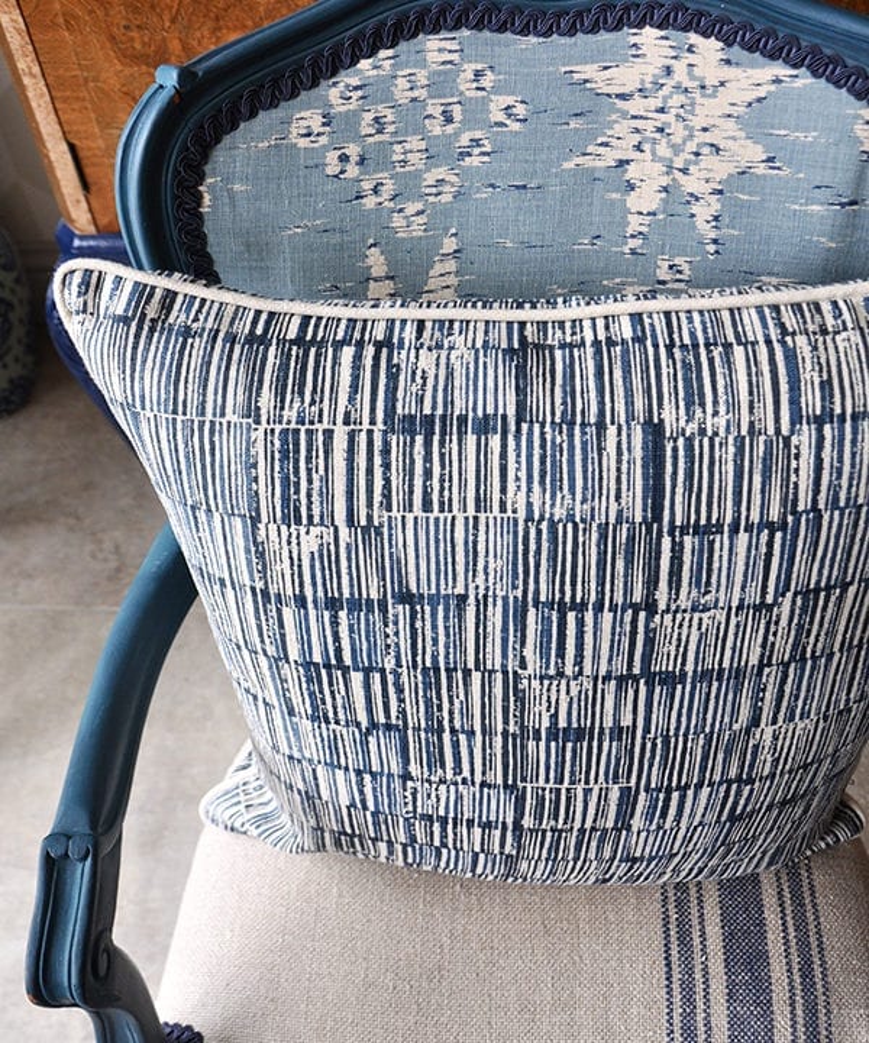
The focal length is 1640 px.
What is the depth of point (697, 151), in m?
1.031
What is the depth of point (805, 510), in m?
0.892
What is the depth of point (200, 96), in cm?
101.7
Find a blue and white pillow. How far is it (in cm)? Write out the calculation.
Position in the image: (520, 562)
Edges: (68, 331), (868, 684)
Span in pixels = sqrt((868 - 68)^2 + (684 - 331)^2) = 874 px
Real span: about 49.0 cm
Depth = focal length * real span / span in pixels = 1640 * 49.0 / 874 = 91.9 cm
